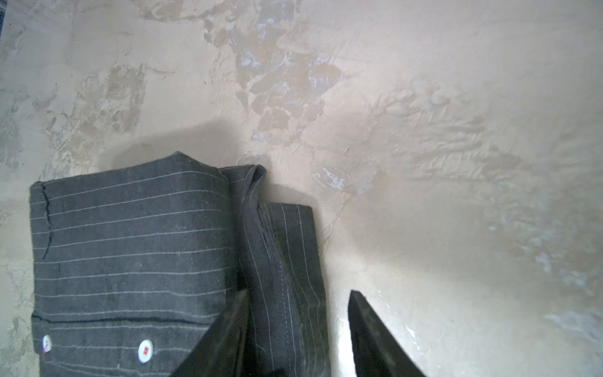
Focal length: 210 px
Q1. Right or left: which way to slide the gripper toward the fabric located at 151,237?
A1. Left.

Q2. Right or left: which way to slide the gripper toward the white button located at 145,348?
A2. Left.

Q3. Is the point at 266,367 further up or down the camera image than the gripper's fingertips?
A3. Down.

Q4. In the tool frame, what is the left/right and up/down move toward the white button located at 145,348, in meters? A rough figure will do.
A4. Left 0.10 m, then down 0.06 m.

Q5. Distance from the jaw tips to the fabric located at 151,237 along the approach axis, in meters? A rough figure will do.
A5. About 0.05 m.

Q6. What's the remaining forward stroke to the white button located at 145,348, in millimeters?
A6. About 17 mm.

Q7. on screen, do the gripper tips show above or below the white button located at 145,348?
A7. Above.

